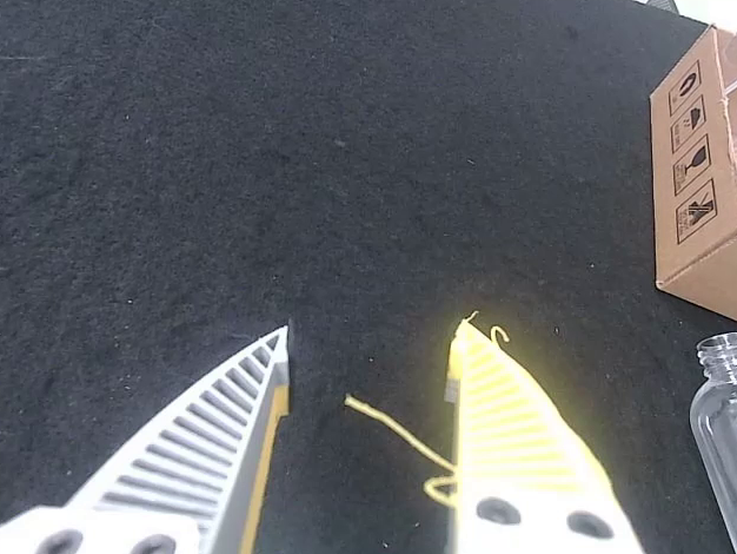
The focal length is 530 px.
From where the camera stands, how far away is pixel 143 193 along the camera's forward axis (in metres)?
0.23

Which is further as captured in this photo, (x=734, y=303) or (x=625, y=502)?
(x=734, y=303)

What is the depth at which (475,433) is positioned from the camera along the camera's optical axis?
99 millimetres

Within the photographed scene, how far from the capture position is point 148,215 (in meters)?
0.22

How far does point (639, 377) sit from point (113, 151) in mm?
247

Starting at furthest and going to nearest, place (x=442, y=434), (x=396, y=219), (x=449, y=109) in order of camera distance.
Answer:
1. (x=449, y=109)
2. (x=396, y=219)
3. (x=442, y=434)

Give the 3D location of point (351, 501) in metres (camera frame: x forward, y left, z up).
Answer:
(0.176, 0.006, -0.073)

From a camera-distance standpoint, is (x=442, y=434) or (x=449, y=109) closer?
(x=442, y=434)

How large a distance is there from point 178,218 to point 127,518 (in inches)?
6.49

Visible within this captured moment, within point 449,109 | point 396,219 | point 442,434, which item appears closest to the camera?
point 442,434

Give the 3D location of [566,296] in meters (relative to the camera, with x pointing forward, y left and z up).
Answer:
(0.246, -0.090, -0.009)

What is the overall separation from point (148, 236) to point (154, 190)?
0.03 m

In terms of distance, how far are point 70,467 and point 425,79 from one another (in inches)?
10.49

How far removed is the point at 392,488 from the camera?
181 mm

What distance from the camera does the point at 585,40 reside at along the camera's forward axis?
38.8 cm

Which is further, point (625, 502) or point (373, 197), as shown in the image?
point (373, 197)

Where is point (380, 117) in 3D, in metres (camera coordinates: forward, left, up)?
(0.290, -0.007, 0.087)

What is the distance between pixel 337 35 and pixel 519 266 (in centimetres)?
18.3

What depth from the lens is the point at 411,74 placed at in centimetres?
31.8

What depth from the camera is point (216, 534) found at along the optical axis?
3.07 inches

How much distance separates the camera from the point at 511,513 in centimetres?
8.0

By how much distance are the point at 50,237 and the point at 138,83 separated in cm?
10.0

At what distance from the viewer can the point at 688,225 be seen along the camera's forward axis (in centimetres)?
25.7
